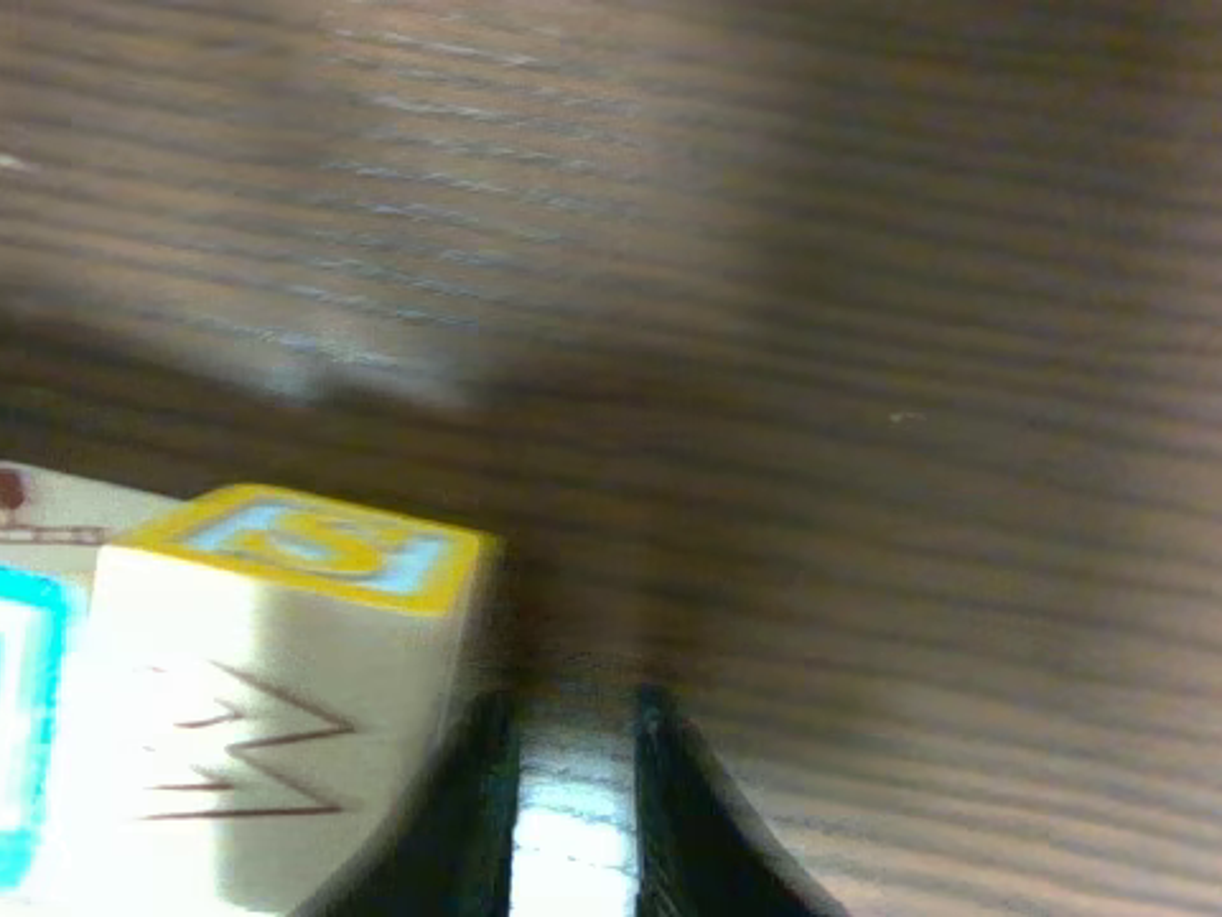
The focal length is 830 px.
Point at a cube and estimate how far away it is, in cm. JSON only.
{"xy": [258, 711], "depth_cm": 6.9}
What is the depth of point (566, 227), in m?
0.092
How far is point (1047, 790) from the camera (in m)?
0.100
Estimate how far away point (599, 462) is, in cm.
9.6
